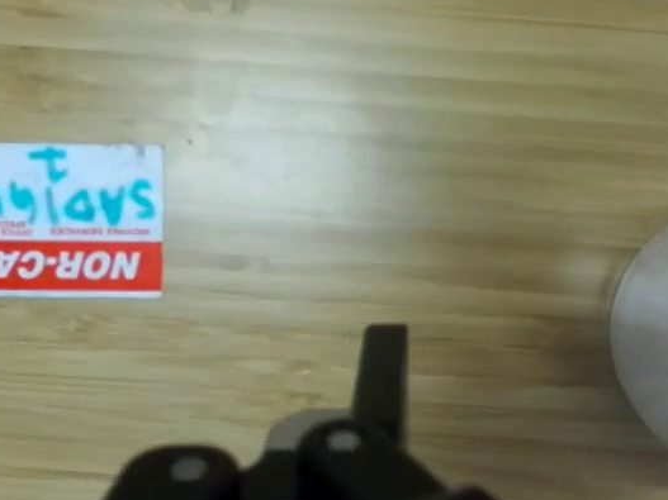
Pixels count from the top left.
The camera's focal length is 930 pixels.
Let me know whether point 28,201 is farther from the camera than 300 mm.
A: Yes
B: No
B

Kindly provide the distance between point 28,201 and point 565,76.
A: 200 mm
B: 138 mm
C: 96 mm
B

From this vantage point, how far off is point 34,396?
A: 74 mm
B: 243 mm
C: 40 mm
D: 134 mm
B

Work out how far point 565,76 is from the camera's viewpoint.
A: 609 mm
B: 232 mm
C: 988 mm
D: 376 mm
B

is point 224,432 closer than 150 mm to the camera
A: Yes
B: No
B

